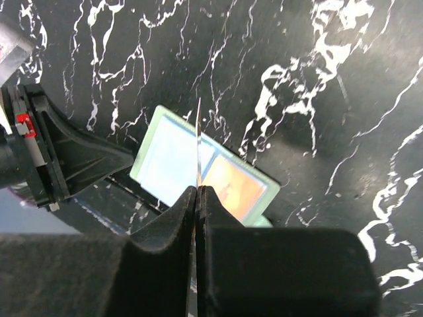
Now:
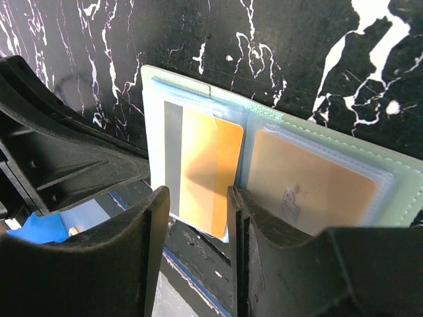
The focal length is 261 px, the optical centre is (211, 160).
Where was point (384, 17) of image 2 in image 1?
[264, 116]
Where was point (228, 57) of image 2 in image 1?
[203, 119]
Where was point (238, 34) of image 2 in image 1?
[209, 111]
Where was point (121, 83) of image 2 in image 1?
[121, 122]
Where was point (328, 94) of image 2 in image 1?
[247, 139]
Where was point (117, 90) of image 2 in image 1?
[116, 126]
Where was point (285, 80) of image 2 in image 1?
[230, 132]
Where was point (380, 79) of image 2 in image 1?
[264, 135]
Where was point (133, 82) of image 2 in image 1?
[134, 123]
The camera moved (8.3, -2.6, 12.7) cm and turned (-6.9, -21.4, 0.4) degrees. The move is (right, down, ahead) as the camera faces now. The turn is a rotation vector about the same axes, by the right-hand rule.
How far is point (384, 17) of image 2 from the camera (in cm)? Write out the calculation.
In image 1: (264, 116)
Lens distortion: small
With the camera's turn undone = (264, 116) rotated by (6.9, 21.4, -0.4) degrees = (383, 71)
Disparity in y = 71 - 17 = 54 px
Pixels from centre = 71 - 160 = -89 px
Depth = (focal length · move down - pixels from centre · move ahead) / disparity = (261 · (-2.6) - (-89) · 12.7) / 54 = (-678.6 - (-1130.3)) / 54 = 451.7 / 54 = 8.4 cm
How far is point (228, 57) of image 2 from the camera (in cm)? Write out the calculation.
In image 1: (203, 119)
Lens distortion: small
With the camera's turn undone = (203, 119) rotated by (6.9, 21.4, -0.4) degrees = (305, 82)
Disparity in x = 305 - 228 = 77 px
Pixels from centre = 305 - 211 = 94 px
Depth = (focal length · move right - pixels from centre · move ahead) / disparity = (261 · 8.3 - 94 · 12.7) / 77 = (2166.3 - 1193.8) / 77 = 972.5 / 77 = 12.6 cm
